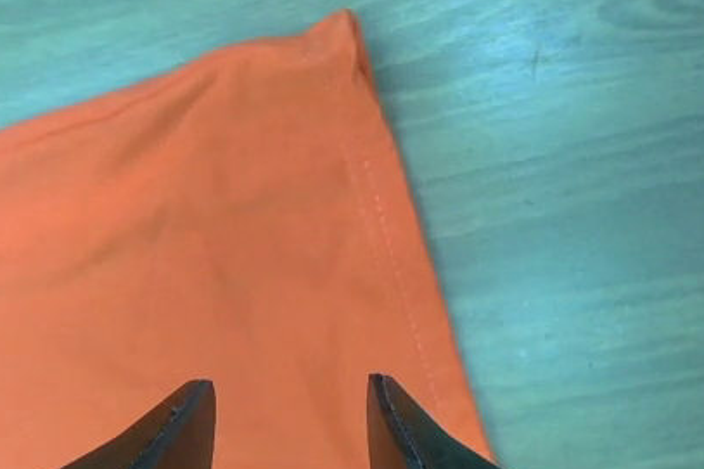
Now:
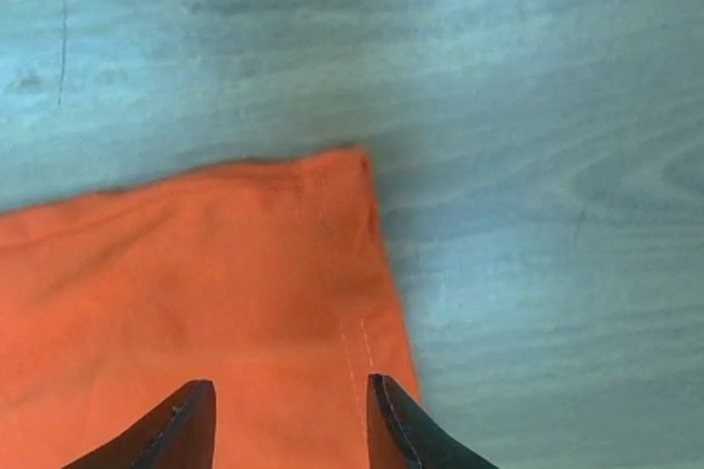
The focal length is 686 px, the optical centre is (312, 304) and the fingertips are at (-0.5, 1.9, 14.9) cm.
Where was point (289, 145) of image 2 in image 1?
[297, 22]
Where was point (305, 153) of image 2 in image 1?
[308, 25]
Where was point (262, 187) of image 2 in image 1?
[272, 59]
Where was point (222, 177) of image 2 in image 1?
[239, 52]
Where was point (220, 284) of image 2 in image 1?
[244, 154]
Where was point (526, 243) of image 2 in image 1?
[511, 84]
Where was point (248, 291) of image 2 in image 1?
[270, 152]
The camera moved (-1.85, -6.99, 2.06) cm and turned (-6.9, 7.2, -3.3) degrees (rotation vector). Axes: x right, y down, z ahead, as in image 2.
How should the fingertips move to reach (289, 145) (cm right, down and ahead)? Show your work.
In image 1: (297, 22)
Lens distortion: small
Corrected for the turn = (297, 22) rotated by (6.9, -7.2, 3.3) degrees = (226, -87)
Disparity in y = -87 - 145 = -232 px
Pixels from centre = -87 - 304 = -391 px
Depth = (focal length * move down - pixels from centre * move ahead) / disparity = (686 * (-6.99) - (-391) * 2.06) / (-232) = (-4795.14 - (-805.46)) / (-232) = -3989.68 / (-232) = 17.2 cm
Right of the camera = (x - centre x) * depth / focal length = (289 - 312) * 17.2 / 686 = -0.6 cm
Down from the camera = (y - centre y) * depth / focal length = (145 - 304) * 17.2 / 686 = -4.0 cm
From the fingertips = (right, down, depth) - fingertips = (-0.6, -4.0, 17.2) - (-0.5, 1.9, 14.9) = (-0.1, -5.9, 2.3) cm
Would the fingertips close on that exact spot? no
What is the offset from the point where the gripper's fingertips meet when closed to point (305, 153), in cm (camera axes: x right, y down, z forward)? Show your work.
In image 1: (308, 25)
Lens distortion: small
Corrected for the turn = (308, 25) rotated by (6.9, -7.2, 3.3) degrees = (238, -82)
Disparity in y = -82 - 153 = -235 px
Pixels from centre = -82 - 304 = -386 px
Depth = (focal length * move down - pixels from centre * move ahead) / disparity = (686 * (-6.99) - (-386) * 2.06) / (-235) = (-4795.14 - (-795.16)) / (-235) = -3999.98 / (-235) = 17.0 cm
Right of the camera = (x - centre x) * depth / focal length = (305 - 312) * 17.0 / 686 = -0.2 cm
Down from the camera = (y - centre y) * depth / focal length = (153 - 304) * 17.0 / 686 = -3.7 cm
From the fingertips = (right, down, depth) - fingertips = (-0.2, -3.7, 17.0) - (-0.5, 1.9, 14.9) = (0.3, -5.6, 2.1) cm
Would the fingertips close on that exact spot? no
